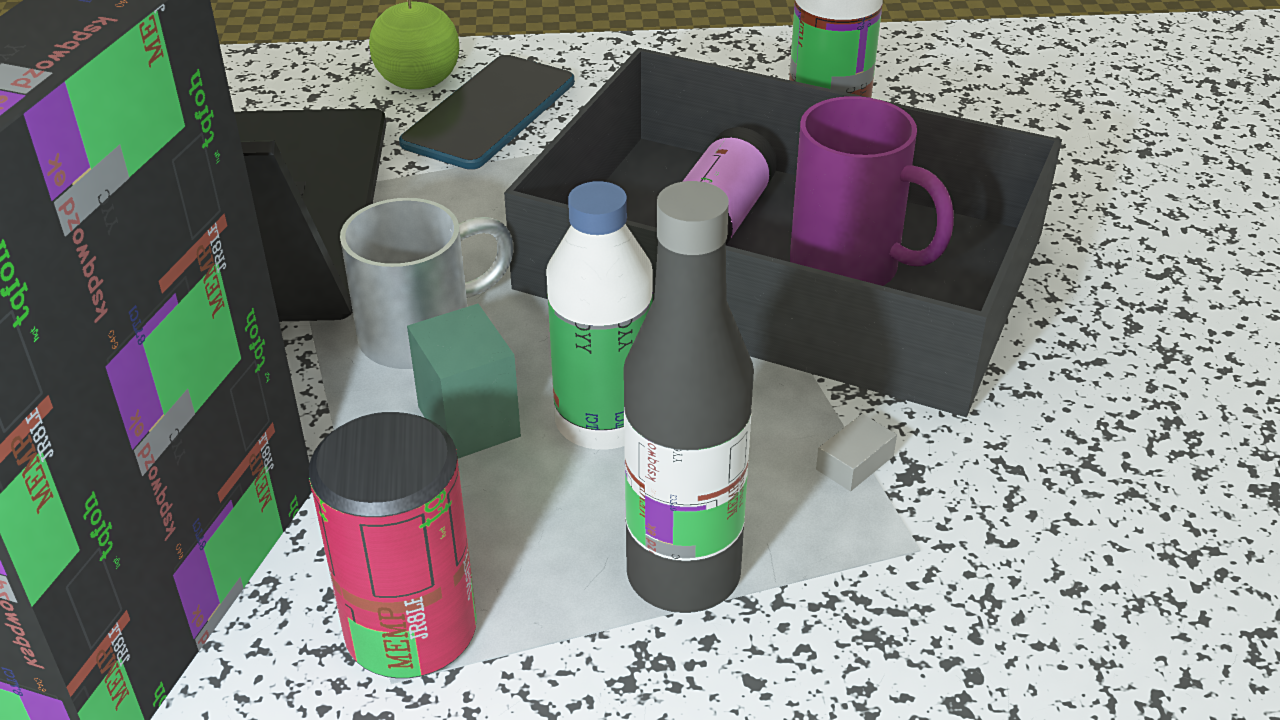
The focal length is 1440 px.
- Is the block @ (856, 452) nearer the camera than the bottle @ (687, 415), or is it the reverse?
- the bottle
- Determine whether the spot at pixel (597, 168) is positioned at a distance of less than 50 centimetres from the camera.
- no
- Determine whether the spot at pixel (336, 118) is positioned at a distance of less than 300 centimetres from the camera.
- yes
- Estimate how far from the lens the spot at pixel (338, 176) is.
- approx. 101.3 centimetres
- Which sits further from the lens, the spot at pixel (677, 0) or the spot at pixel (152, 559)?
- the spot at pixel (677, 0)
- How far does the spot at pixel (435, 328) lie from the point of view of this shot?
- approx. 80.6 centimetres
